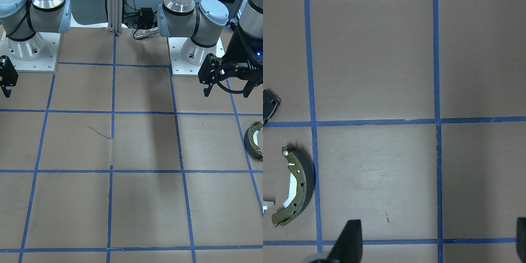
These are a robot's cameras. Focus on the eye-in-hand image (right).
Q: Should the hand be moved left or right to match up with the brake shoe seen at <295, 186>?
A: Left
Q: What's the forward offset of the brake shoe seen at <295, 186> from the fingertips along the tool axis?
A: 31.5 centimeters
